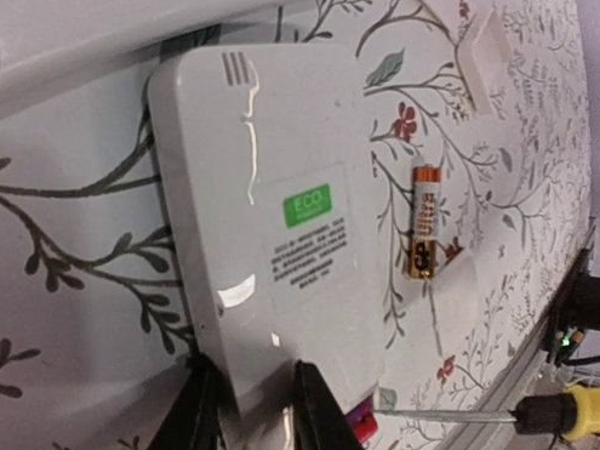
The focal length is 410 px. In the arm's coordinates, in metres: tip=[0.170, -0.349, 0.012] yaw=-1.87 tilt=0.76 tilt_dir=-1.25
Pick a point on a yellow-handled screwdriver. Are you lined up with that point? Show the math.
Yellow-handled screwdriver: pixel (576, 413)
Spot straight below the gripper: (255, 379)
Offset right in the image ≈ 0.073 m
Offset up in the image ≈ -0.023 m
Image right, in the arm's axes = (cos(yaw), sin(yaw)) = (cos(-1.87), sin(-1.87)) = (-0.295, -0.956)
Image up, in the arm's axes = (-sin(yaw), cos(yaw)) = (0.956, -0.295)
Move = offset right × image right + offset up × image up = 0.073 × (-0.295, -0.956) + (-0.023) × (0.956, -0.295) = (-0.044, -0.063) m
Target = tip + move = (0.170, -0.349) + (-0.044, -0.063) = (0.126, -0.412) m
Length of the move = √((-0.044)² + (-0.063)²) = 0.077 m
Lined up (within 0.02 m)? 0.077 ≥ 0.02, so no
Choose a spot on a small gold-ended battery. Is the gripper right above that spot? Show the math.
Small gold-ended battery: pixel (424, 175)
Spot straight below the gripper: (255, 379)
Offset right in the image ≈ 0.084 m
Offset up in the image ≈ 0.048 m
Image right, in the arm's axes = (cos(yaw), sin(yaw)) = (cos(-1.87), sin(-1.87)) = (-0.295, -0.956)
Image up, in the arm's axes = (-sin(yaw), cos(yaw)) = (0.956, -0.295)
Move = offset right × image right + offset up × image up = 0.084 × (-0.295, -0.956) + 0.048 × (0.956, -0.295) = (0.021, -0.094) m
Target = tip + move = (0.170, -0.349) + (0.021, -0.094) = (0.191, -0.443) m
Length of the move = √(0.021² + (-0.094)²) = 0.096 m
Lined up (within 0.02 m)? 0.096 ≥ 0.02, so no
